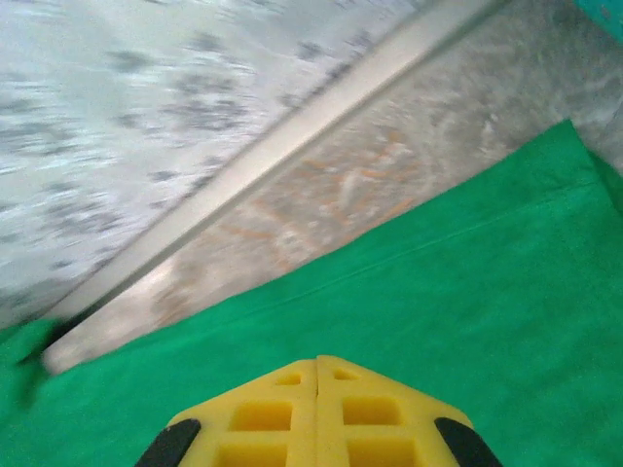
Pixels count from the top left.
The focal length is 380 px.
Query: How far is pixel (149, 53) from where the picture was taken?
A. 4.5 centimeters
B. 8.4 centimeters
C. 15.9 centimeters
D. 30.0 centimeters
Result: C
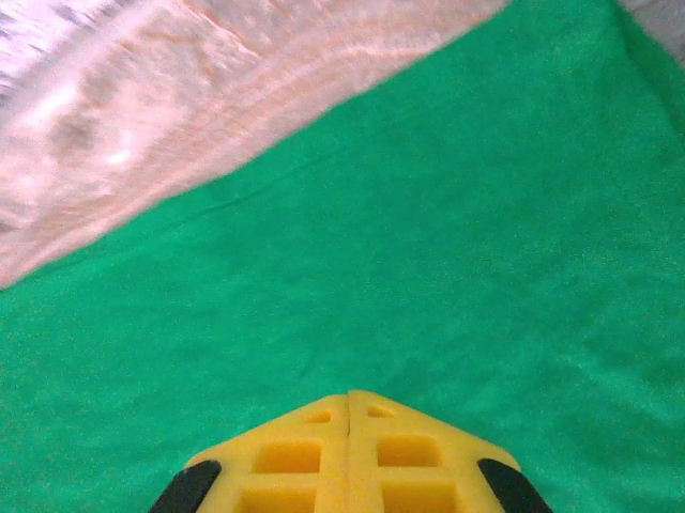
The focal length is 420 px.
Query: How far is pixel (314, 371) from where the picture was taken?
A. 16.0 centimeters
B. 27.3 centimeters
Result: A
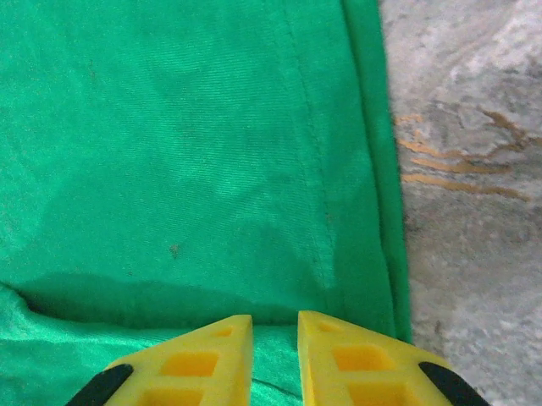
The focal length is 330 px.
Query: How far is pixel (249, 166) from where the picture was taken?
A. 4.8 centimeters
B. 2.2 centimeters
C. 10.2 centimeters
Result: C
